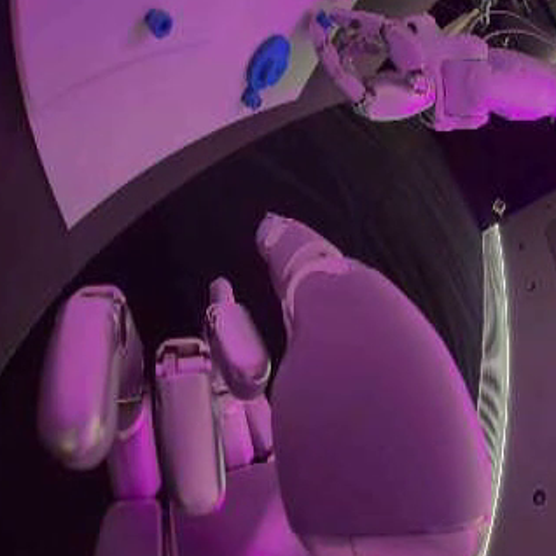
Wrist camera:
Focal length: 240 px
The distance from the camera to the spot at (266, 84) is 0.260 meters.
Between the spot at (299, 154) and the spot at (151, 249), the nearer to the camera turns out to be the spot at (151, 249).
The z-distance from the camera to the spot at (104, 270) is 0.242 meters.
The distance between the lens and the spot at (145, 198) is 0.275 meters.
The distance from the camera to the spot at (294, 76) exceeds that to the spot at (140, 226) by 0.044 meters.
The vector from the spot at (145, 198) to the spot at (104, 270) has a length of 0.088 meters.
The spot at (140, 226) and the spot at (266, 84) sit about 0.209 meters from each other.
